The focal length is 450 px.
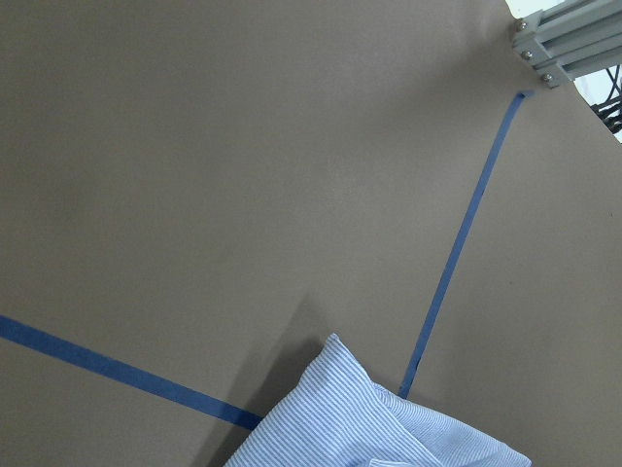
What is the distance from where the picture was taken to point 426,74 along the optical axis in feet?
1.180

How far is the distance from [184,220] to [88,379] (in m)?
0.101

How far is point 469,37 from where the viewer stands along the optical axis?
38.4cm

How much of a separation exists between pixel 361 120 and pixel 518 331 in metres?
0.240

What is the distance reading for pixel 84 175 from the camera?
0.797 feet

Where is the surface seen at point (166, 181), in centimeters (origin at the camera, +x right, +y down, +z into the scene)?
(-8.5, -3.2, 26.4)

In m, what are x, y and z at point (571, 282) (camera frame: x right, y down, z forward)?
(0.258, 0.046, 0.448)

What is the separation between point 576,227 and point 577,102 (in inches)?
4.97

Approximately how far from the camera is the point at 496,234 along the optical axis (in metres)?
0.395

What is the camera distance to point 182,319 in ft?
0.874

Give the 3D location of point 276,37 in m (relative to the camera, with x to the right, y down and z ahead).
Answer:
(-0.023, -0.132, 0.300)

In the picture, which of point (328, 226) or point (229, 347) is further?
point (328, 226)

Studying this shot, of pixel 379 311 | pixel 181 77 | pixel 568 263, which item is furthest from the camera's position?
pixel 568 263

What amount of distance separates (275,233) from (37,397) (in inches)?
6.26

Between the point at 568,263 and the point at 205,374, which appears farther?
the point at 568,263

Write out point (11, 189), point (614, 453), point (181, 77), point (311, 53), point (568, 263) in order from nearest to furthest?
point (11, 189), point (181, 77), point (311, 53), point (568, 263), point (614, 453)

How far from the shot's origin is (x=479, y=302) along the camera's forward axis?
38.4 centimetres

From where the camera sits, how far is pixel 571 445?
44.2 cm

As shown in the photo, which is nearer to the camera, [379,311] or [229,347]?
[229,347]

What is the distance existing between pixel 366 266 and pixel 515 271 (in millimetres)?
163

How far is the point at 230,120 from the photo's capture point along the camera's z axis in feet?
0.930

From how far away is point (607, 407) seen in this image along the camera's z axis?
0.472m

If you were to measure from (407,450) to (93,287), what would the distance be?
0.241 meters
